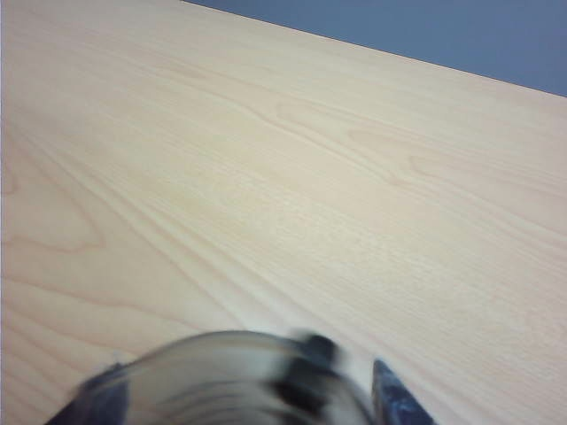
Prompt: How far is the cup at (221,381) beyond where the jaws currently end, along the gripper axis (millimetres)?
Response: The cup at (221,381) is 26mm ahead.

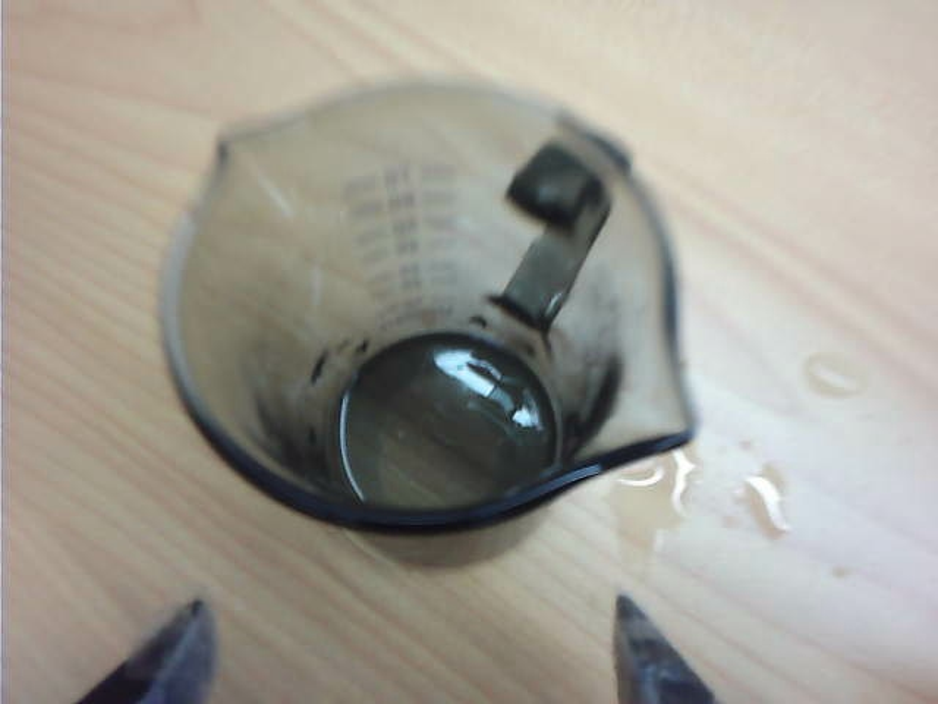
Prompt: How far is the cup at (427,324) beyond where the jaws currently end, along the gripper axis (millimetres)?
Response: The cup at (427,324) is 60mm ahead.

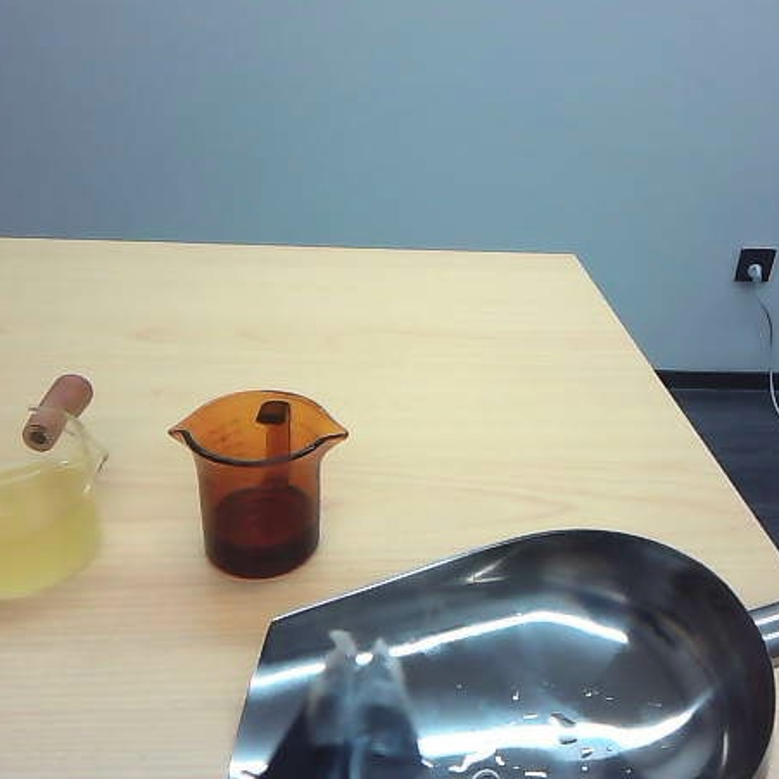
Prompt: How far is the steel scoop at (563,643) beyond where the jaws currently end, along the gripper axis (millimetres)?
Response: The steel scoop at (563,643) is 124mm ahead.

